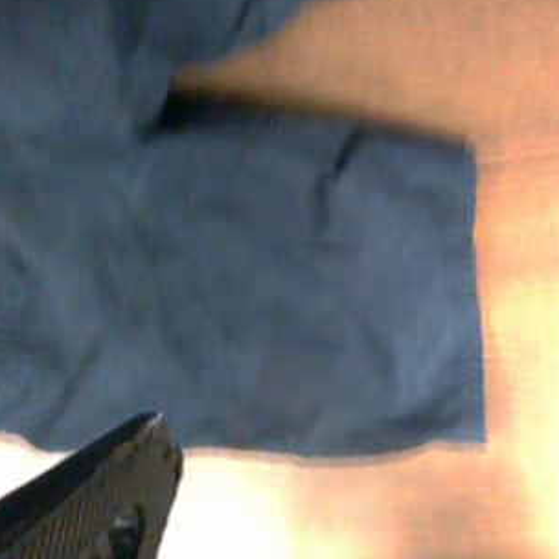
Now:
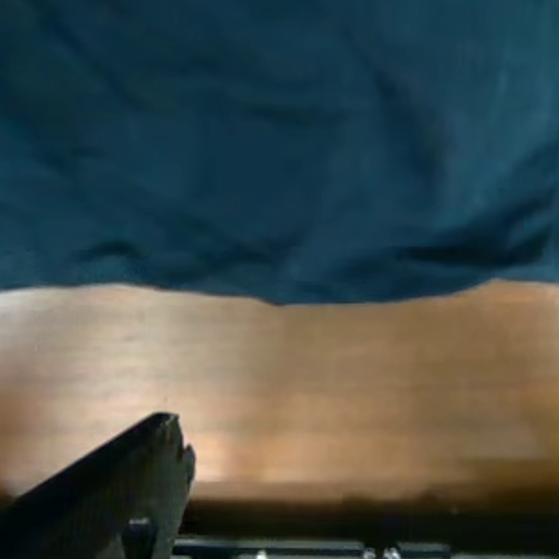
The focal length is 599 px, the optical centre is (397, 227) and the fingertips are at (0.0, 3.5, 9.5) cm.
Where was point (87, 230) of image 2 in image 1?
[196, 408]
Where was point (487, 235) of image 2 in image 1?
[428, 411]
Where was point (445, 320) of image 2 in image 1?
[411, 483]
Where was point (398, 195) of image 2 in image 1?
[376, 385]
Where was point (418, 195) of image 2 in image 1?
[386, 386]
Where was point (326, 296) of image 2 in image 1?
[336, 457]
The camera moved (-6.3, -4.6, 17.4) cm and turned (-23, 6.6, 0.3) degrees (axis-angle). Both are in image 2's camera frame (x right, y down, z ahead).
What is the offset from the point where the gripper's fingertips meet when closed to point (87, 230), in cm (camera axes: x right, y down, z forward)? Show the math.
In image 1: (196, 408)
Lens distortion: small
Corrected for the turn = (196, 408) rotated by (23, -6.6, -0.3) degrees = (125, 166)
Disparity in y = 166 - 230 = -64 px
Pixels from centre = 166 - 227 = -61 px
Depth = (focal length * move down - pixels from centre * move ahead) / disparity = (599 * (-4.6) - (-61) * 17.4) / (-64) = (-2755.4 - (-1061.4)) / (-64) = -1694 / (-64) = 26.5 cm
Right of the camera = (x - centre x) * depth / focal length = (87 - 397) * 26.5 / 599 = -13.7 cm
Down from the camera = (y - centre y) * depth / focal length = (230 - 227) * 26.5 / 599 = 0.1 cm
Offset = (right, down, depth) - fingertips = (-13.7, 0.1, 26.5) - (0.0, 3.5, 9.5) = (-13.7, -3.4, 17.0) cm
If I closed now, would that point be between the fingertips? no
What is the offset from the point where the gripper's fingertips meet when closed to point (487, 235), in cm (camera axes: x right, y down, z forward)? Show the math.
In image 1: (428, 411)
Lens distortion: small
Corrected for the turn = (428, 411) rotated by (23, -6.6, -0.3) degrees = (358, 165)
Disparity in x = 358 - 487 = -129 px
Pixels from centre = 358 - 397 = -39 px
Depth = (focal length * move right - pixels from centre * move ahead) / disparity = (599 * (-6.3) - (-39) * 17.4) / (-129) = (-3773.7 - (-678.6)) / (-129) = -3095.1 / (-129) = 24.0 cm
Right of the camera = (x - centre x) * depth / focal length = (487 - 397) * 24.0 / 599 = 3.6 cm
Down from the camera = (y - centre y) * depth / focal length = (235 - 227) * 24.0 / 599 = 0.3 cm
Offset = (right, down, depth) - fingertips = (3.6, 0.3, 24.0) - (0.0, 3.5, 9.5) = (3.6, -3.2, 14.5) cm
If I closed now, would that point be between the fingertips? no
